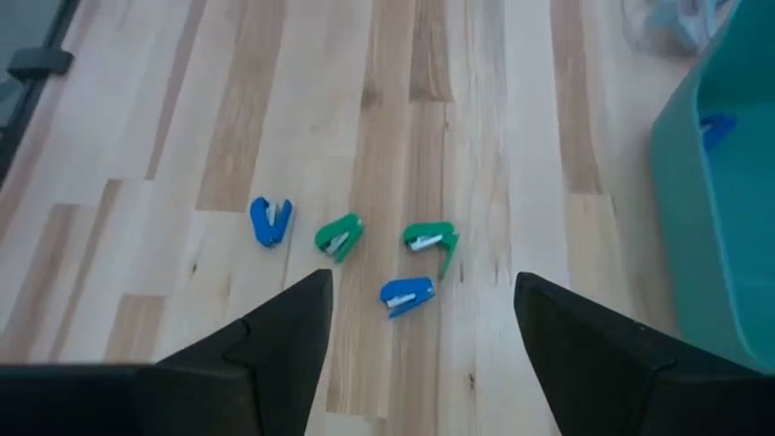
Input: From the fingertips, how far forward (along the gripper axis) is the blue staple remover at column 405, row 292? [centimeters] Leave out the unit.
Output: 15.2
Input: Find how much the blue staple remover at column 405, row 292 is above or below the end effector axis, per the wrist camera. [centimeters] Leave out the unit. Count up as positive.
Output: -9.3
